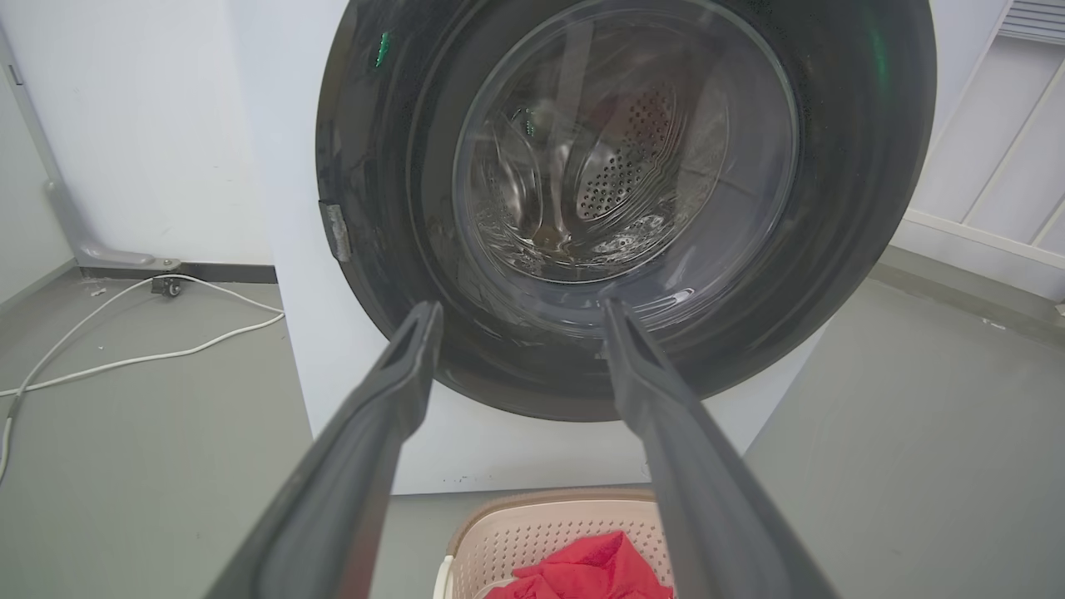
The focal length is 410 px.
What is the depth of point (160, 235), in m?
0.957
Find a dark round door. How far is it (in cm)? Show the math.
Location: (831, 209)
Edges: (320, 211), (904, 211)
Span in the image = 904 - 320 = 584 px
Physical span ≈ 50.0 cm
Depth = focal length · physical span / span in the image = 410 · 50.0 / 584 = 35.1 cm
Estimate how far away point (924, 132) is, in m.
0.316
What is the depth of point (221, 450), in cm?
65.0
